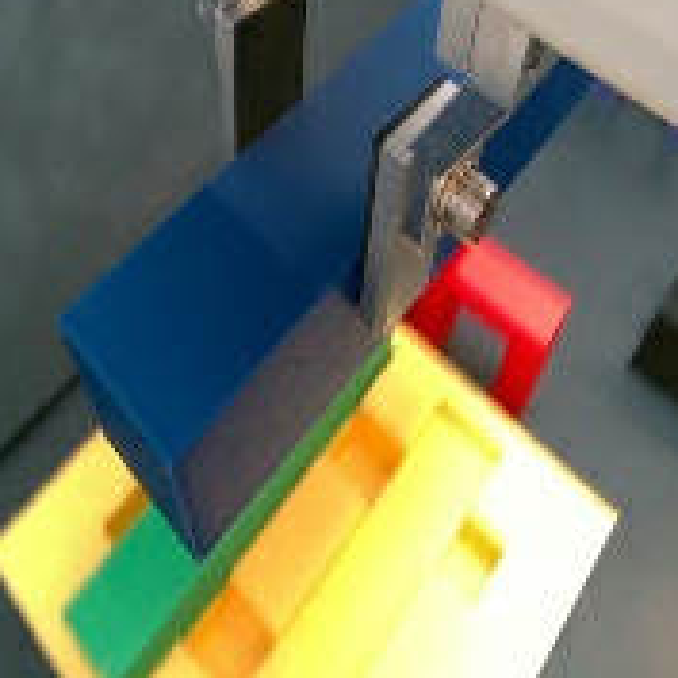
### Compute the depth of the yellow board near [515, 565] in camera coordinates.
304mm

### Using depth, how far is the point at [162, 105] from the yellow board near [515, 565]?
326mm

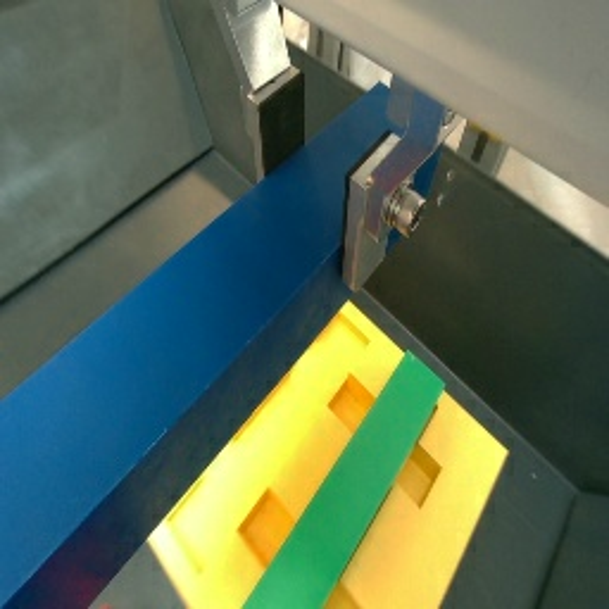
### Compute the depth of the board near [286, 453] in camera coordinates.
305mm

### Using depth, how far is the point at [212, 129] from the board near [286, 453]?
378mm

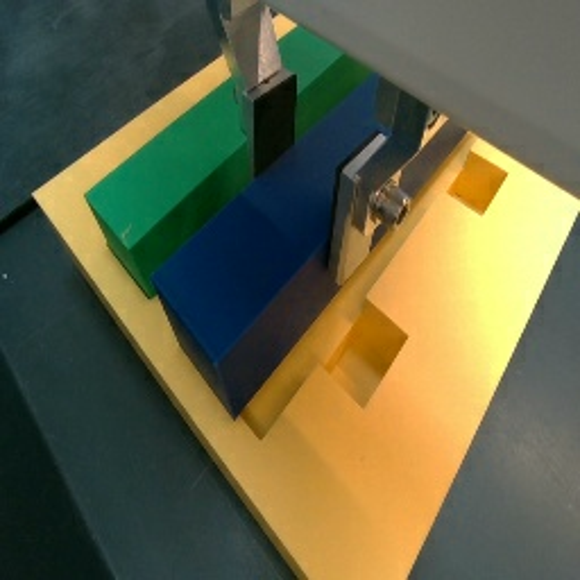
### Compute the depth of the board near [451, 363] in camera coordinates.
144mm

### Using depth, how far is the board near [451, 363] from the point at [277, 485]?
79mm

